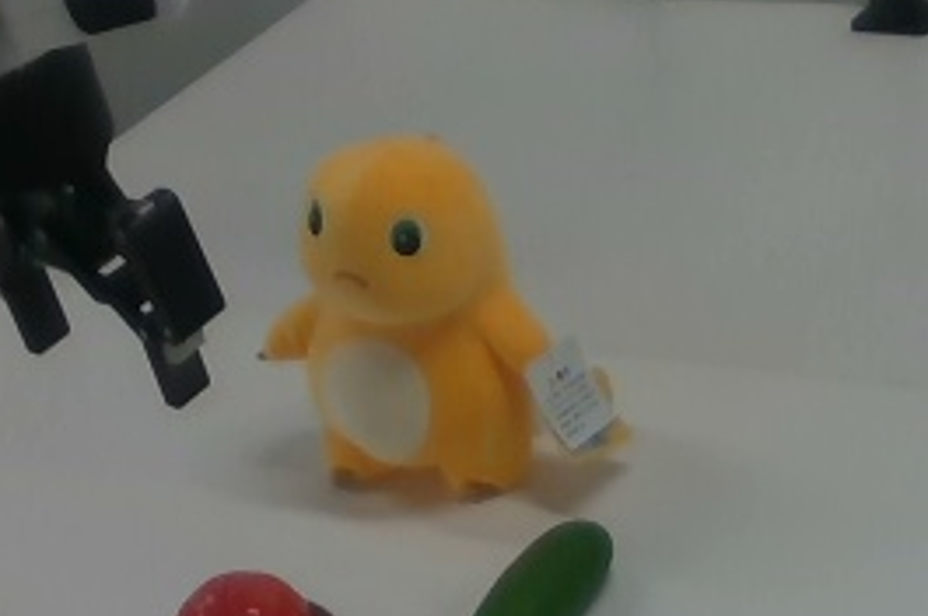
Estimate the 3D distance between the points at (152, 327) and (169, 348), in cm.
1.4
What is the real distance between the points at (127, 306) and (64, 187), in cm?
5.6
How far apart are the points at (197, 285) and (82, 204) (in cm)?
5.6
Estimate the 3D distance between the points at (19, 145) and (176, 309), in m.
0.089
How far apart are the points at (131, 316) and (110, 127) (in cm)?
7.8
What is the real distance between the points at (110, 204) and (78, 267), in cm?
3.3
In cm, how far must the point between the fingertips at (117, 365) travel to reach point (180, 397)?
5.0
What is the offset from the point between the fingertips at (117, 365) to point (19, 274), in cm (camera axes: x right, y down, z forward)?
-4.3, -4.0, -0.2
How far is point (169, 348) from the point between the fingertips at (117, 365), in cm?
6.5
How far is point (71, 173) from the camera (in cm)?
84.8
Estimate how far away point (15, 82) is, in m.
0.824
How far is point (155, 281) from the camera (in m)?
0.853
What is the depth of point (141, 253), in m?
0.845
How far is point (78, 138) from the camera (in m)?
0.844
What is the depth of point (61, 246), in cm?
87.0
